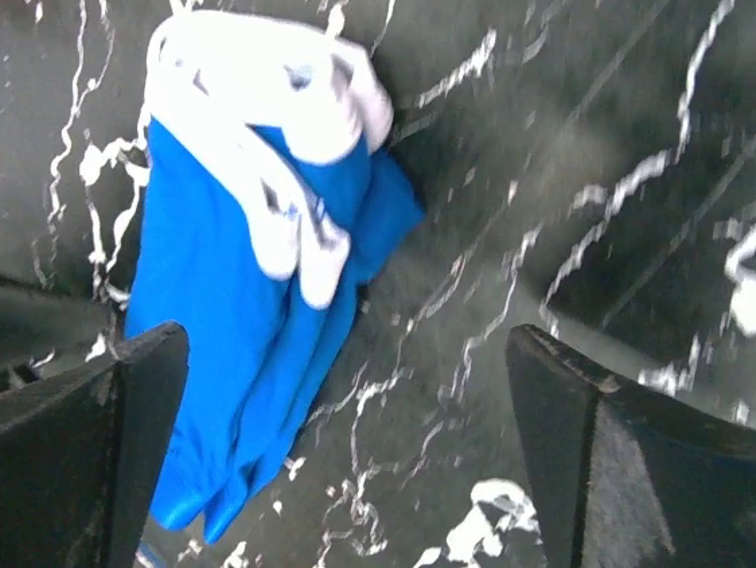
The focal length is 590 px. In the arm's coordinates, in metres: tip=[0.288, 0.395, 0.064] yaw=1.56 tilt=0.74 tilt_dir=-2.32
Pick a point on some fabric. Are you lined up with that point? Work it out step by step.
Fabric: pixel (272, 194)
Spot straight below the gripper: (425, 277)
Offset right in the image: about -0.034 m
Offset up in the image: about 0.029 m
Image right, in the arm's axes = (cos(yaw), sin(yaw)) = (cos(1.56), sin(1.56)) = (0.011, 1.000)
Image up, in the arm's axes = (-sin(yaw), cos(yaw)) = (-1.000, 0.011)
Move = offset right * image right + offset up * image up = -0.034 * (0.011, 1.000) + 0.029 * (-1.000, 0.011) = (-0.029, -0.034) m
Target = tip + move = (0.288, 0.395) + (-0.029, -0.034) = (0.259, 0.361) m
Length of the move = sqrt((-0.029)^2 + (-0.034)^2) = 0.045 m
Lined up (within 0.02 m)? 0.045 >= 0.02, so no
